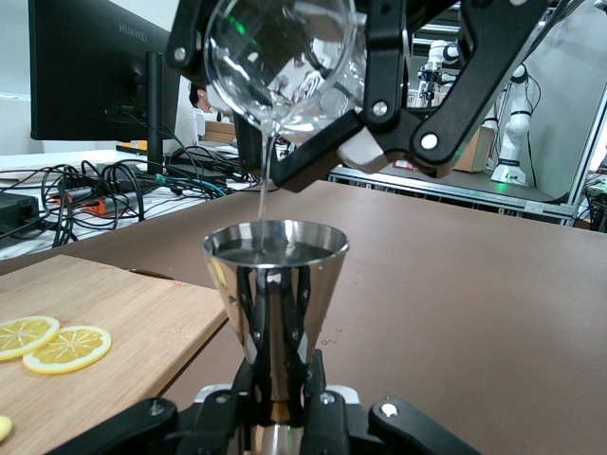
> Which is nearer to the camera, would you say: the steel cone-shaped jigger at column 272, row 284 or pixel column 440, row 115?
The steel cone-shaped jigger at column 272, row 284.
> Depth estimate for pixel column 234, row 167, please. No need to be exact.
Around 1201 millimetres.
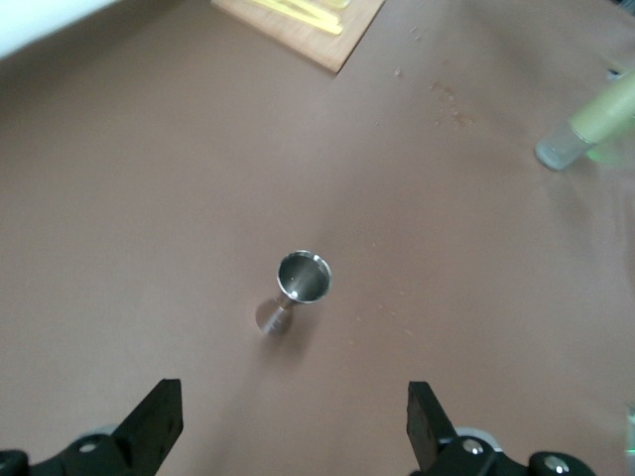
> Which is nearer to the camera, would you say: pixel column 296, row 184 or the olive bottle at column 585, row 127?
Pixel column 296, row 184.
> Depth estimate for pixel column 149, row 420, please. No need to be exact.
Around 122 millimetres.
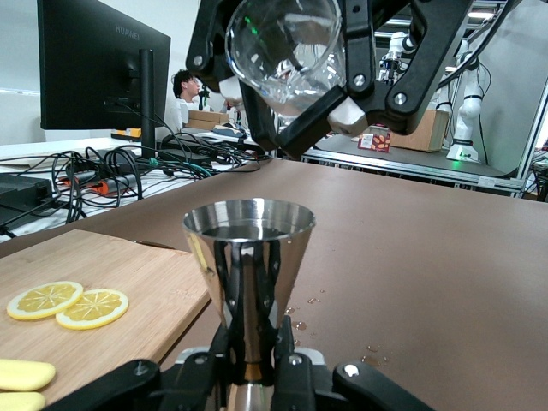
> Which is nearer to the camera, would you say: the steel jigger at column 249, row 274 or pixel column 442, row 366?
The steel jigger at column 249, row 274.
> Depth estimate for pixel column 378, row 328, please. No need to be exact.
Around 358 millimetres.
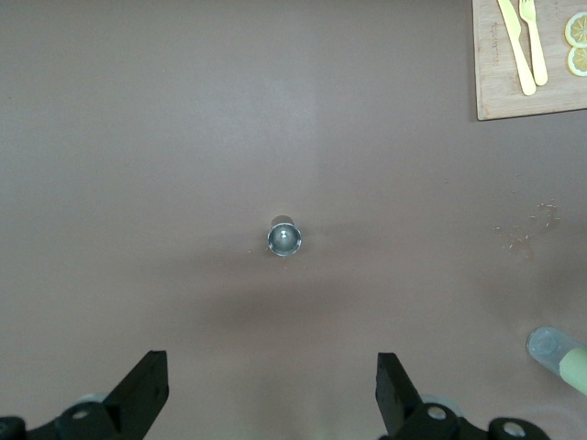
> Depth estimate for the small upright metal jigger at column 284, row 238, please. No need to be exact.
Around 515 millimetres.
